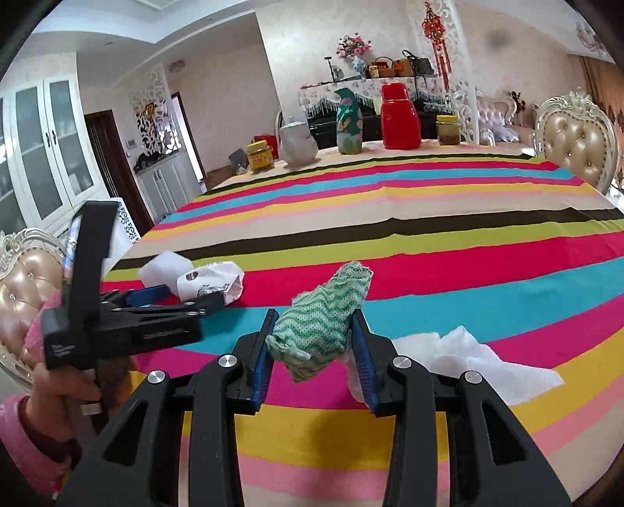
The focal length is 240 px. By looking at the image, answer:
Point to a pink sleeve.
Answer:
(25,456)

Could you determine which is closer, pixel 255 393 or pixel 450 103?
pixel 255 393

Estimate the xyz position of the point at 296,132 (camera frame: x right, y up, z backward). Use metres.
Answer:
(-0.056, 0.397, -0.692)

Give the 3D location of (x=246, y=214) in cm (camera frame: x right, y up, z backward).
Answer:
(-14.3, 8.9, -48.6)

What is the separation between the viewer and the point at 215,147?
144.38 inches

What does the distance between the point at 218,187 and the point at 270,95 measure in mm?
3348

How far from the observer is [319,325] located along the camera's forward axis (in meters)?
0.11

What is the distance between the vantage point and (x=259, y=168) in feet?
2.65

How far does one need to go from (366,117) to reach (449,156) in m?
1.83

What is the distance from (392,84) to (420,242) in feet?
2.13

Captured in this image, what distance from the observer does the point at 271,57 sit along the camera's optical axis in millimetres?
1996

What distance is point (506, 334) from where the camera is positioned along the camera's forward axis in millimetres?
146

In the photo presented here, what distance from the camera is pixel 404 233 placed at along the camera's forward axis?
0.994 ft

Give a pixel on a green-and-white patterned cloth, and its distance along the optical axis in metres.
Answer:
(324, 320), 0.112 metres

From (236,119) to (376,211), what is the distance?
4.01m

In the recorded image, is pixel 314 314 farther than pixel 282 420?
No

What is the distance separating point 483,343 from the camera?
0.15m

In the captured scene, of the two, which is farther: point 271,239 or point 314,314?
point 271,239

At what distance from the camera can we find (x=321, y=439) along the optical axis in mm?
126

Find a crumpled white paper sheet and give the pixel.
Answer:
(467, 358)
